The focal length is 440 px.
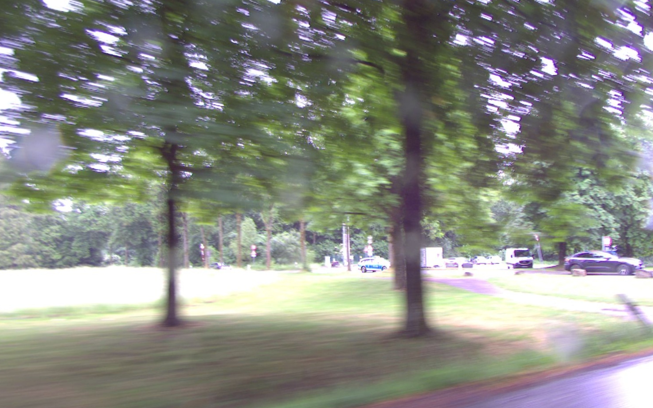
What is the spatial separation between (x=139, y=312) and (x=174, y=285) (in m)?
5.45

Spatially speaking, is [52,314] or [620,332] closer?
[620,332]

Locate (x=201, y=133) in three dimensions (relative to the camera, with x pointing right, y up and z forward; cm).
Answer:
(-155, 84, 562)

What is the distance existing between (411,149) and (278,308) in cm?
810

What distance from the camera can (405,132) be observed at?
805 cm

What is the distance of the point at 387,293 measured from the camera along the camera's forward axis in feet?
58.0

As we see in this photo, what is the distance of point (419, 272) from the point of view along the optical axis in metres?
7.99

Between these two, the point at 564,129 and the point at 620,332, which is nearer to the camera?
the point at 620,332

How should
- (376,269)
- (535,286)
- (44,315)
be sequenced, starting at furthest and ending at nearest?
(376,269), (535,286), (44,315)

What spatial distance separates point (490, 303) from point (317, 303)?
612 cm

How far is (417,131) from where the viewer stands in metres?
8.09

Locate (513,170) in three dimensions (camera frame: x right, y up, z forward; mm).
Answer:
(4026, 697, 9261)

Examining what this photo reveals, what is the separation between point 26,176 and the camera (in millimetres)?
10101

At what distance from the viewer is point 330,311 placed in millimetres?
12065

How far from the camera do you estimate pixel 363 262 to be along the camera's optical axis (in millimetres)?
45929

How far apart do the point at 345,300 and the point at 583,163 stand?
1019 cm

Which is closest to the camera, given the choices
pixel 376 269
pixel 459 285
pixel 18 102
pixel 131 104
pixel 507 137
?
pixel 131 104

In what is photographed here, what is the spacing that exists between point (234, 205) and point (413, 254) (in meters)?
4.39

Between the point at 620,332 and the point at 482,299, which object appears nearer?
the point at 620,332

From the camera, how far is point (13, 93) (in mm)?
8152

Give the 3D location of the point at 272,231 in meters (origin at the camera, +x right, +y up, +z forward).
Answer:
(-9.71, -4.96, 79.88)

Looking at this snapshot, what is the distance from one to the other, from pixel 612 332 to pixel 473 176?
13.7ft

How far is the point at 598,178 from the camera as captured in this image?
316 inches
